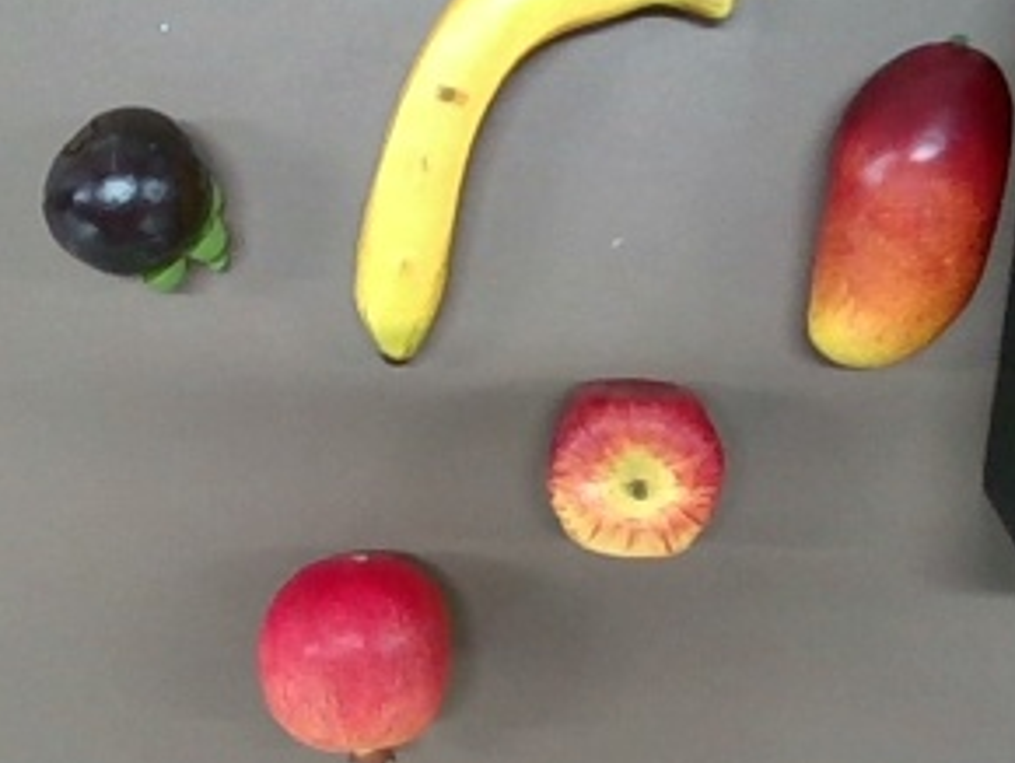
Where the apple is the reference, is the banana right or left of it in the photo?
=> left
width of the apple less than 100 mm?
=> yep
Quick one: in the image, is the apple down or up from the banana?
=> down
